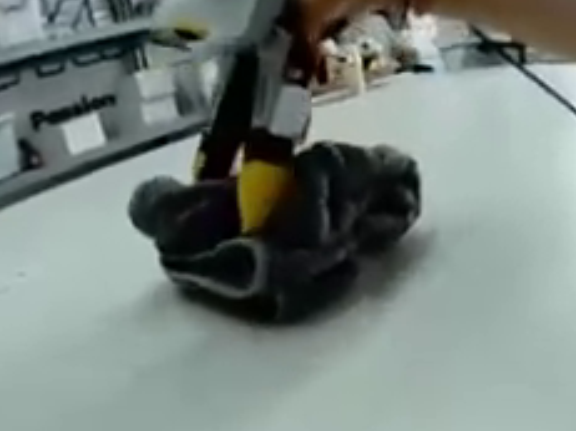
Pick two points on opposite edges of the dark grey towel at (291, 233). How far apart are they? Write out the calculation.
True span ≈ 20.6 cm
Edges: (161, 262), (419, 206)
Span in the image = √((419 − 161)² + (262 − 206)²) = 264 px
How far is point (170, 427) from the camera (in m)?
0.271
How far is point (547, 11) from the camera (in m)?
0.309
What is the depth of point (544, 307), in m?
0.271
